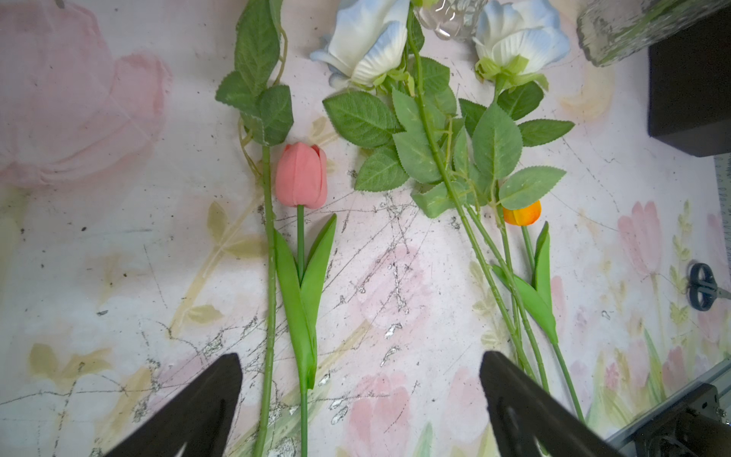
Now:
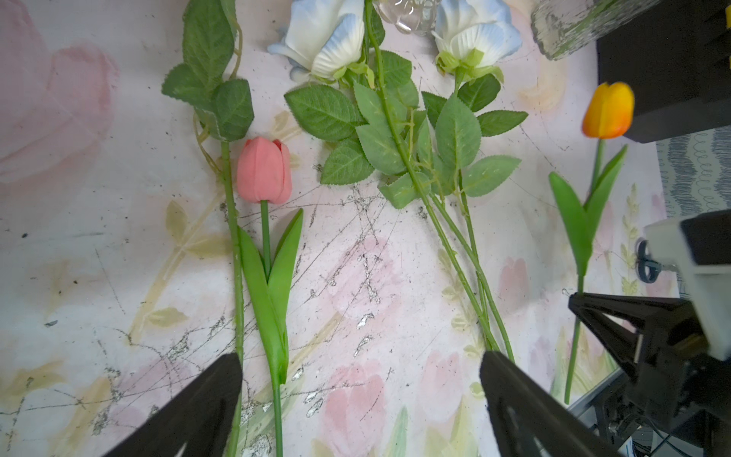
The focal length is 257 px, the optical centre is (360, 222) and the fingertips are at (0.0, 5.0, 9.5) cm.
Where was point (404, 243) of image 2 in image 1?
[435, 253]
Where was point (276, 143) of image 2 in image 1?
[315, 148]
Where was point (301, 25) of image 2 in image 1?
[345, 32]
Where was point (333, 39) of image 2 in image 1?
[376, 47]
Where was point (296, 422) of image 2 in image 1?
[321, 428]
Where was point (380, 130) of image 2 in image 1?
[417, 137]
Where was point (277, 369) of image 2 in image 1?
[306, 373]
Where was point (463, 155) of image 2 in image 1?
[502, 165]
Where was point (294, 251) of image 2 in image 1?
[326, 256]
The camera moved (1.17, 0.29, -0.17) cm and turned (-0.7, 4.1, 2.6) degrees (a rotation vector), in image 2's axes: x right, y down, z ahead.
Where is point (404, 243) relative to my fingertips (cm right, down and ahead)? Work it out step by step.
Match in image 1: (435, 253)
Lens distortion: small
Corrected for the turn = (435, 253) rotated by (0.7, -4.1, -2.6) degrees = (417, 246)
Disparity in x = 417 - 404 = 13 px
Pixels from centre = 417 - 360 = 57 px
Depth = (focal length * move right - pixels from centre * move ahead) / disparity = (257 * 1.17 - 57 * (-0.17)) / 13 = (300.69 - (-9.69)) / 13 = 310.38 / 13 = 23.9 cm
Right of the camera ≈ 4.0 cm
Down from the camera ≈ 1.8 cm
From the fingertips = (right, down, depth) - fingertips = (4.0, 1.8, 23.9) - (0.0, 5.0, 9.5) = (4.0, -3.2, 14.4) cm
Between the fingers? no
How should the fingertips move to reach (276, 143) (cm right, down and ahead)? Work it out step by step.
Match in image 1: (315, 148)
Lens distortion: small
Corrected for the turn = (315, 148) rotated by (0.7, -4.1, -2.6) degrees = (292, 146)
Disparity in x = 292 - 276 = 16 px
Pixels from centre = 292 - 360 = -68 px
Depth = (focal length * move right - pixels from centre * move ahead) / disparity = (257 * 1.17 - (-68) * (-0.17)) / 16 = (300.69 - 11.56) / 16 = 289.13 / 16 = 18.1 cm
Right of the camera ≈ -5.9 cm
Down from the camera ≈ -5.3 cm
From the fingertips = (right, down, depth) - fingertips = (-5.9, -5.3, 18.1) - (0.0, 5.0, 9.5) = (-5.9, -10.3, 8.6) cm
Between the fingers? no
